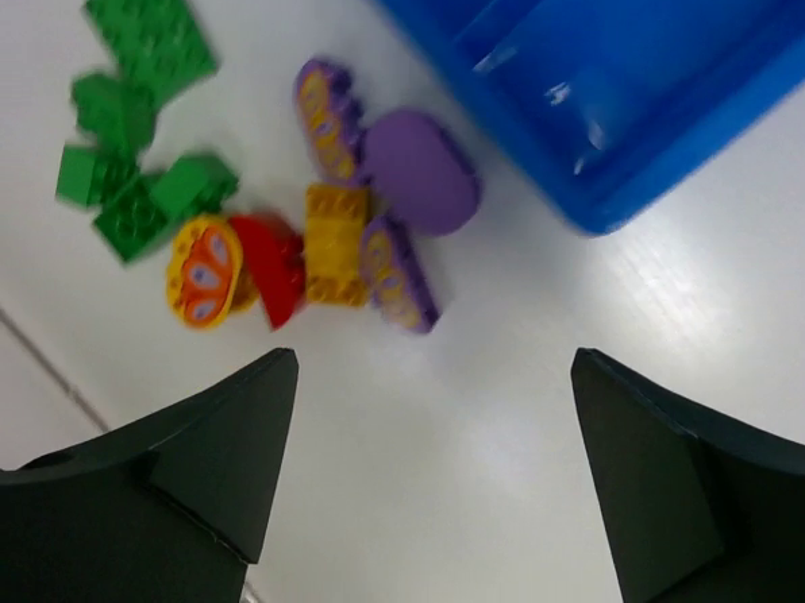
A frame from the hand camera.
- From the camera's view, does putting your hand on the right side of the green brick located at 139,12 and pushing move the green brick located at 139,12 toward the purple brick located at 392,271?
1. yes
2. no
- 2
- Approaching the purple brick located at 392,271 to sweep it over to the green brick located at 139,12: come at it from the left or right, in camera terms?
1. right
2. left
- 1
